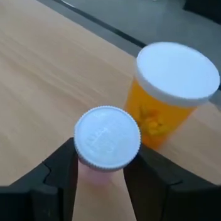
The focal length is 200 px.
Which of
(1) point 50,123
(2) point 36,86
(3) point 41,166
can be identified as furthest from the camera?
(2) point 36,86

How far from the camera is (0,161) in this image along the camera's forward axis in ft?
0.429

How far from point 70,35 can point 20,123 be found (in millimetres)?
125

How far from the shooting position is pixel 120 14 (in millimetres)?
2132

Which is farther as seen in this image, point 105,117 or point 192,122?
point 192,122

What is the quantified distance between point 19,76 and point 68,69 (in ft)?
0.151

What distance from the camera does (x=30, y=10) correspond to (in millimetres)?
245

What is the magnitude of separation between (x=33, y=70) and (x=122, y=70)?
86 mm

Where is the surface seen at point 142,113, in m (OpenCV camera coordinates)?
(0.019, 0.002, 0.126)

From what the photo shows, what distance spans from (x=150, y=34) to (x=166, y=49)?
2.004 metres

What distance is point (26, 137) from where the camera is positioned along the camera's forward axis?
0.145 m

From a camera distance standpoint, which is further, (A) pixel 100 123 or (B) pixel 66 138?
(B) pixel 66 138

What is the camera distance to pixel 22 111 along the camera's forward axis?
15.7cm

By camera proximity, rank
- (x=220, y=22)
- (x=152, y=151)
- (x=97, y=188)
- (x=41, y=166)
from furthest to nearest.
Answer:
(x=220, y=22) → (x=97, y=188) → (x=152, y=151) → (x=41, y=166)

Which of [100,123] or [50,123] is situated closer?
[100,123]

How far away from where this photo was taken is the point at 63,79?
18.5 cm

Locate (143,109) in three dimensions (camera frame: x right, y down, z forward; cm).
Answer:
(1.9, -0.1, 12.3)

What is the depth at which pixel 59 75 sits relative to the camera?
18.7cm

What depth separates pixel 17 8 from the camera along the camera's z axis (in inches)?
9.62

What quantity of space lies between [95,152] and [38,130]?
0.086 m

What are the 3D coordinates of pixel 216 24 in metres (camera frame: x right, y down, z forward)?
(1.075, -0.891, 2.257)

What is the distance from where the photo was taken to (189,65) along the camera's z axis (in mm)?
117

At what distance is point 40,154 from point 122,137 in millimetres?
81
